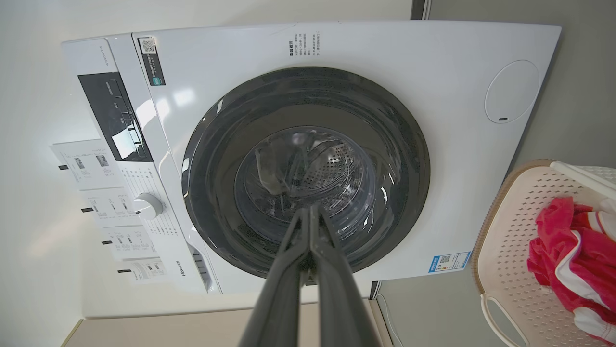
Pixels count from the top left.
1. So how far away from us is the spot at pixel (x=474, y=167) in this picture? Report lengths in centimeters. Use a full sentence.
The spot at pixel (x=474, y=167) has a depth from the camera of 47.8 centimeters.
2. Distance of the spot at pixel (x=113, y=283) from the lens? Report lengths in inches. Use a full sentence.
The spot at pixel (x=113, y=283) is at a depth of 40.6 inches.
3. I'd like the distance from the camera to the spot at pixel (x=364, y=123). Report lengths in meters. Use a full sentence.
The spot at pixel (x=364, y=123) sits 0.410 meters from the camera.
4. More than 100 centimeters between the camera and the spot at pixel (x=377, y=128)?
No
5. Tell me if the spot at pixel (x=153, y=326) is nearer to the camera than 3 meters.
Yes
